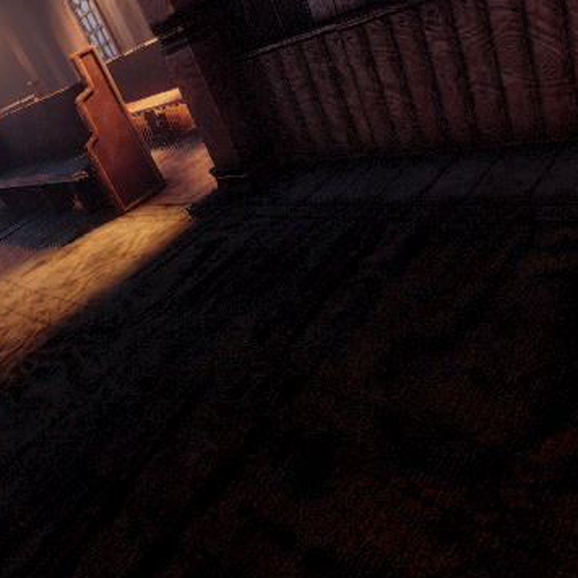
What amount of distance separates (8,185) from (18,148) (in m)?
0.85

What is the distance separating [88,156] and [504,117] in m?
2.96

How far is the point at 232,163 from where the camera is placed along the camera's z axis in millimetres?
3510

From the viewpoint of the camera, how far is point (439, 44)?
8.61 feet

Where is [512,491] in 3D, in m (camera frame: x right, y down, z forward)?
(0.49, 0.45, 1.31)

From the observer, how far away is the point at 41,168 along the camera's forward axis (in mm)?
4972

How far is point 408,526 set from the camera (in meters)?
1.31

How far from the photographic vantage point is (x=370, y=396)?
1665mm

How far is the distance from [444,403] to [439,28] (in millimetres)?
1913

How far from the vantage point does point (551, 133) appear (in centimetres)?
262

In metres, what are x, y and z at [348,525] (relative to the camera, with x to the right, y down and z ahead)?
(0.13, 0.57, 1.36)

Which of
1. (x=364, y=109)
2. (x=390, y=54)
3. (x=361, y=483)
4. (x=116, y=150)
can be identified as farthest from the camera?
(x=116, y=150)

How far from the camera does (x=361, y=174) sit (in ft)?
10.4

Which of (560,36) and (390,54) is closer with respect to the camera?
(560,36)

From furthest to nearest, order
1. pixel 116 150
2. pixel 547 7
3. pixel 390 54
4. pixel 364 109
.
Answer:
pixel 116 150
pixel 364 109
pixel 390 54
pixel 547 7

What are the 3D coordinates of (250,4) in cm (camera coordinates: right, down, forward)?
(-25, -180, 312)

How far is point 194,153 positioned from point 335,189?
8.31ft

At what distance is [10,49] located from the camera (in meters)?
11.0

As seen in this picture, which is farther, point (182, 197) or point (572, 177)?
point (182, 197)

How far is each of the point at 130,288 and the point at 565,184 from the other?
220 centimetres

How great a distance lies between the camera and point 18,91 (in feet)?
36.9

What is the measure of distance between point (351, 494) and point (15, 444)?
1.47 m

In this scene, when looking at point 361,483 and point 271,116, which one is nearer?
point 361,483
